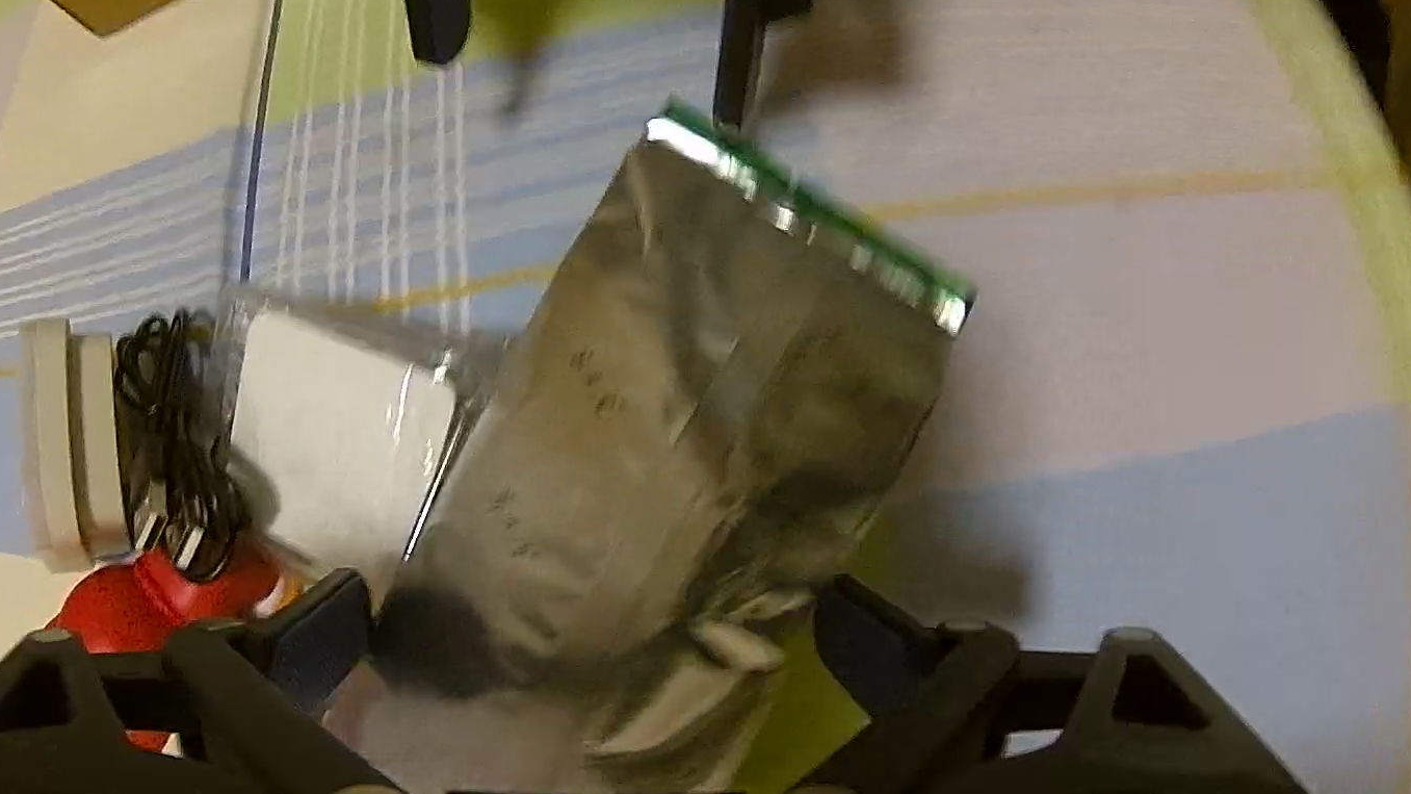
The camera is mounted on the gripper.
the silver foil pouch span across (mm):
73
